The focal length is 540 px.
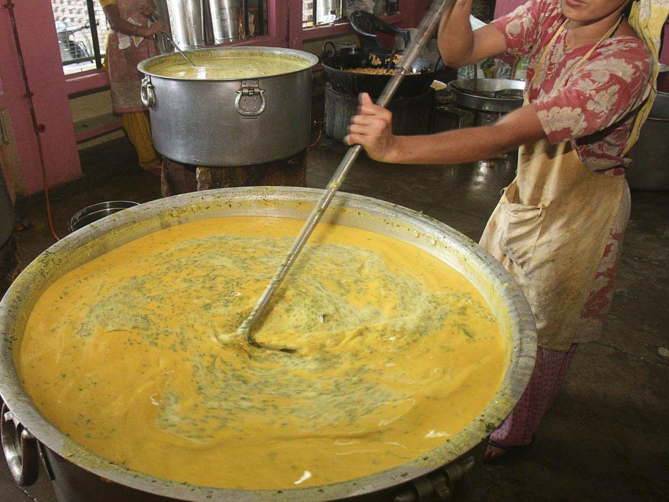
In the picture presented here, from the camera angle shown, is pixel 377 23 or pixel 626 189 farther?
pixel 377 23

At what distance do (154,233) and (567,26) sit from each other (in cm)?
155

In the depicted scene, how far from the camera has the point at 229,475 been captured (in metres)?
1.05

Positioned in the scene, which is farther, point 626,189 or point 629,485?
point 629,485

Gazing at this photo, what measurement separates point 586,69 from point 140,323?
1421 mm

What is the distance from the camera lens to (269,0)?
276 inches

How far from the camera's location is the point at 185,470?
41.4 inches

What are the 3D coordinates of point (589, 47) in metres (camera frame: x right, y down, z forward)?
(0.75, -0.60, 1.74)

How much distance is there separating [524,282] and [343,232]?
0.70 m

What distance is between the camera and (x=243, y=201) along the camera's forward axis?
6.90 ft

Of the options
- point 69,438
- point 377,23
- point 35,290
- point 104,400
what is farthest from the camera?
point 377,23

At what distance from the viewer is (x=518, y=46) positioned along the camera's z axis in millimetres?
2072

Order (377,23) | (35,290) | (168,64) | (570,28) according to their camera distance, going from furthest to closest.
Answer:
1. (377,23)
2. (168,64)
3. (570,28)
4. (35,290)

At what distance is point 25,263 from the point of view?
12.8 feet

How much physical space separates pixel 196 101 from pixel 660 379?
9.73ft

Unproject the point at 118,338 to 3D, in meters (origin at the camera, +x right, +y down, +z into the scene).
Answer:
(-0.60, 0.24, 1.43)

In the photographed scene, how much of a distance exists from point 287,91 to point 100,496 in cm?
269

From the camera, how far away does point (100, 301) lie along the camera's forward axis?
5.10ft

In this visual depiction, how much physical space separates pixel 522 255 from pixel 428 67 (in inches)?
171

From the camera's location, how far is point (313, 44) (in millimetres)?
8129

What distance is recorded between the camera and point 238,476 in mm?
1051

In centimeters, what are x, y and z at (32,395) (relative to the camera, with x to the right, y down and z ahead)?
(-71, 34, 120)

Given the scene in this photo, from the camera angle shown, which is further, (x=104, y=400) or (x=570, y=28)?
(x=570, y=28)
